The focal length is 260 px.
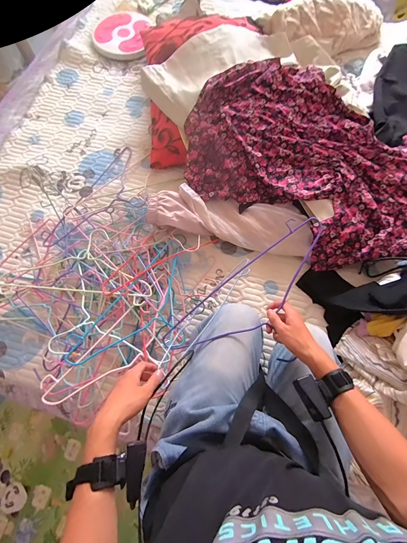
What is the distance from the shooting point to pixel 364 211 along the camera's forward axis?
2.363 ft

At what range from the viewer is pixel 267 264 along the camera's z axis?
0.78 metres

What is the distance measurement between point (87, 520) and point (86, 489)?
1.18 inches

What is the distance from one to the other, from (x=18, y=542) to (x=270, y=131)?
158.5cm

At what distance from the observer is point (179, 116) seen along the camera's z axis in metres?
0.81

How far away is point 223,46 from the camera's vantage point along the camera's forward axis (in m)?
0.83

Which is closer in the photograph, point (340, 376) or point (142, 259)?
point (340, 376)

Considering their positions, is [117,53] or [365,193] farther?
[117,53]

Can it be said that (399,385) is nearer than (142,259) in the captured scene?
Yes

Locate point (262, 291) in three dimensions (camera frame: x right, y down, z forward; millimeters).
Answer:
(170, 57, 752)

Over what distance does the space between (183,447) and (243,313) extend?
29.9cm

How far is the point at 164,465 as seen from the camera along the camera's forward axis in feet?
1.39

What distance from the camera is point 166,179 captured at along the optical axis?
86.8 cm

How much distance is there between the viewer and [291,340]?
50.3 centimetres

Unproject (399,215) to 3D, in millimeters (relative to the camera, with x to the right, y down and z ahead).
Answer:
(535, -152, 717)

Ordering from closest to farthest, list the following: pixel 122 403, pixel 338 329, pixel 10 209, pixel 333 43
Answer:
pixel 122 403 → pixel 338 329 → pixel 10 209 → pixel 333 43

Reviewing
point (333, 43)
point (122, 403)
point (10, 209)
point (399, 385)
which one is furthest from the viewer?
point (333, 43)

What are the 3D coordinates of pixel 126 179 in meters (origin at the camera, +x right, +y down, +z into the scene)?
(-0.256, -0.303, 0.869)

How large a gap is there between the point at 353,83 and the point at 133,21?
3.082 ft

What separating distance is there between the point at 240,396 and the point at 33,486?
0.98 metres

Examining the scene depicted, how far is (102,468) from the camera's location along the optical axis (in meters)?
0.35

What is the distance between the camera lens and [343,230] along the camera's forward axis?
0.71m

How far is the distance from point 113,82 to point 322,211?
0.94 meters
